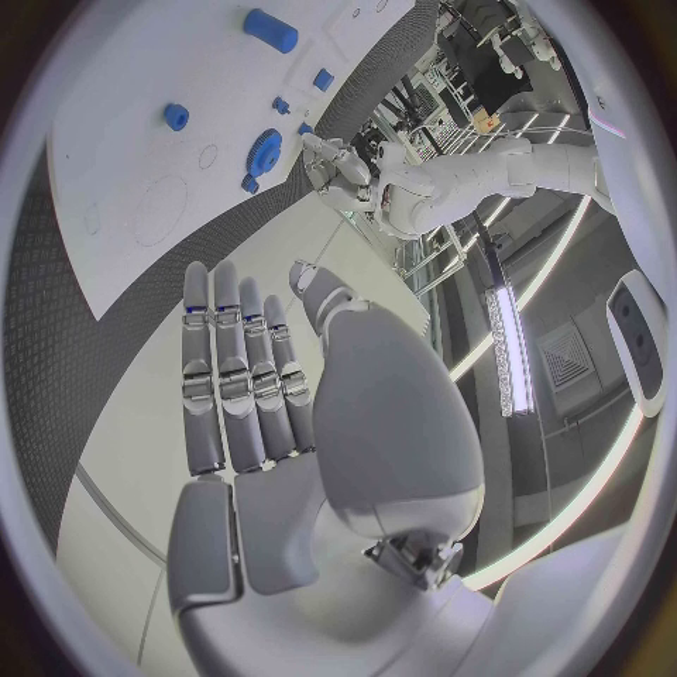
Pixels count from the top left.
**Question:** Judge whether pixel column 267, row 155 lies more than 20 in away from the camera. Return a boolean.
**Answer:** False

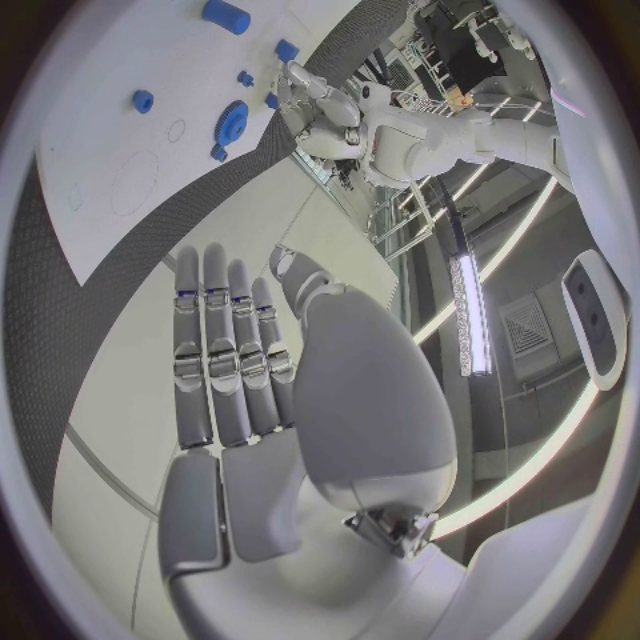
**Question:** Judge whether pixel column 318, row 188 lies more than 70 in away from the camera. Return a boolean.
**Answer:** False

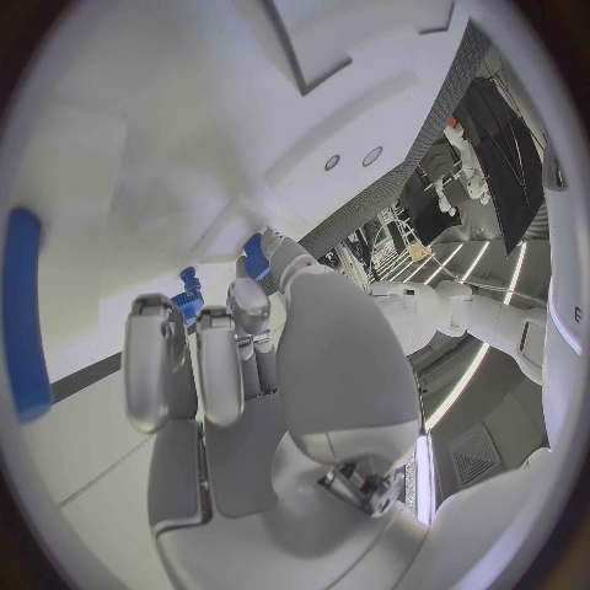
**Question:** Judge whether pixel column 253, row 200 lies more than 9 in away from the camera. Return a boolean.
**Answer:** False

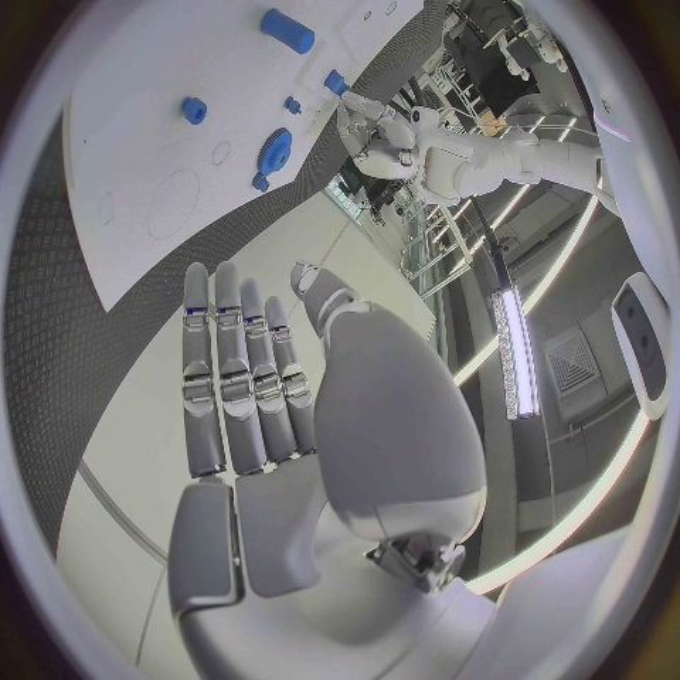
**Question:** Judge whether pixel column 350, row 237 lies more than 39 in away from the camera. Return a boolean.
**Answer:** True

